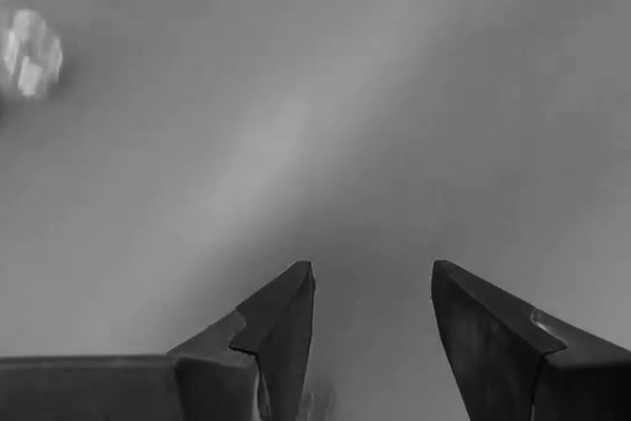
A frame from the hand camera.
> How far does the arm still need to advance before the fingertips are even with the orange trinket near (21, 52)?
55 millimetres.
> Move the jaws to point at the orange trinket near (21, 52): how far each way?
129 millimetres to the left; 65 millimetres up.
